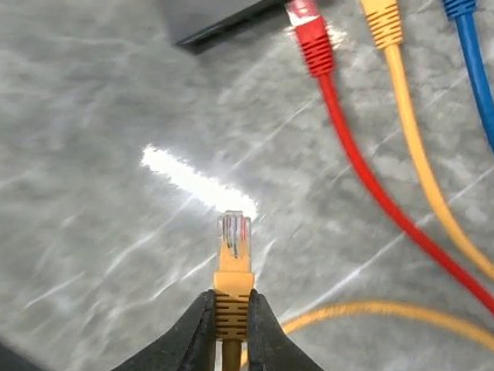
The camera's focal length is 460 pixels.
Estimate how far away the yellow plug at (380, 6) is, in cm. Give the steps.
True span: about 1.2 cm
Opposite edges: (365, 10), (396, 3)
Apparent span = sqrt((396 - 365)^2 + (10 - 3)^2) = 32 px
Distance from the camera = focal length * true span / apparent span = 460 * 1.2 / 32 = 17.2 cm
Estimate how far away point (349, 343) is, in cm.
23.6
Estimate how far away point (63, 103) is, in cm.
24.5
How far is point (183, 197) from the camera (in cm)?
24.0
